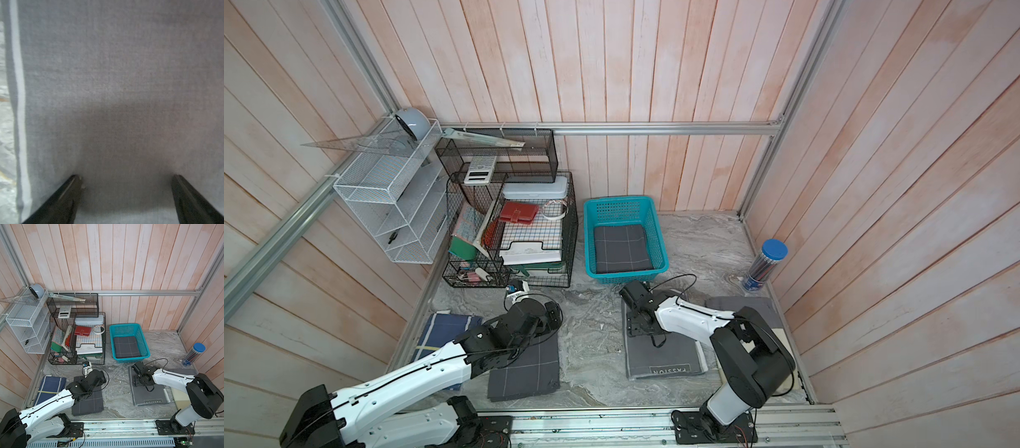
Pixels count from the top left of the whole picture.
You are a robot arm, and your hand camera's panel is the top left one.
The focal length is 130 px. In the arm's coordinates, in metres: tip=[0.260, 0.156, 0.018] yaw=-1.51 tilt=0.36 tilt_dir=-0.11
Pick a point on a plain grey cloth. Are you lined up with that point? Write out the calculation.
Plain grey cloth: at (149, 77)
Spot straight below the gripper: (130, 175)
Error right in the image ≈ 0.015 m
Error up in the image ≈ 0.074 m
Image right, in the arm's axes = (cos(yaw), sin(yaw)) = (cos(-1.51), sin(-1.51)) = (0.061, -0.998)
Image up, in the arm's axes = (-sin(yaw), cos(yaw)) = (0.998, 0.061)
Move = error right × image right + error up × image up = 0.015 × (0.061, -0.998) + 0.074 × (0.998, 0.061) = (0.075, -0.010) m
Target = tip + move = (0.260, 0.156) + (0.075, -0.010) = (0.335, 0.146) m
Length of the move = √(0.075² + (-0.010)²) = 0.076 m
Lined up (within 0.02 m)? 0.076 ≥ 0.02, so no
